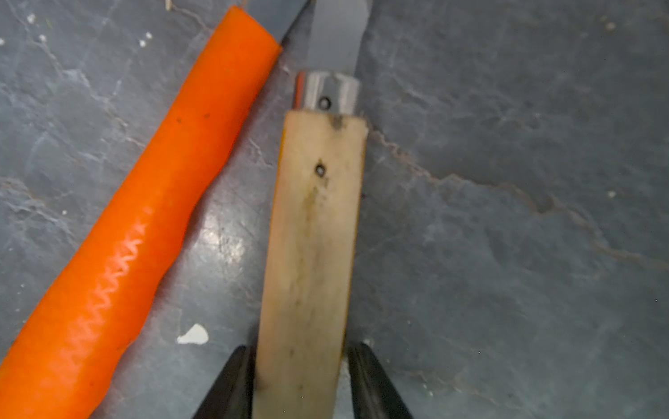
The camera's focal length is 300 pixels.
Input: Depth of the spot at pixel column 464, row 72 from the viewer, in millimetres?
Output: Somewhere near 81 millimetres.
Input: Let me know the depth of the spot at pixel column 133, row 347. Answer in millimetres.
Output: Roughly 97 millimetres from the viewpoint.
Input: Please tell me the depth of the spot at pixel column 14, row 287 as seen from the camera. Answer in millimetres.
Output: Around 91 millimetres.
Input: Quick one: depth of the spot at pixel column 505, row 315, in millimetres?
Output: Roughly 98 millimetres.
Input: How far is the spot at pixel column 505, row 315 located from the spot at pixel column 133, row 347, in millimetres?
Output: It comes to 119 millimetres.
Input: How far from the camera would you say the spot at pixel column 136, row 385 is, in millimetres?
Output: About 100 millimetres.
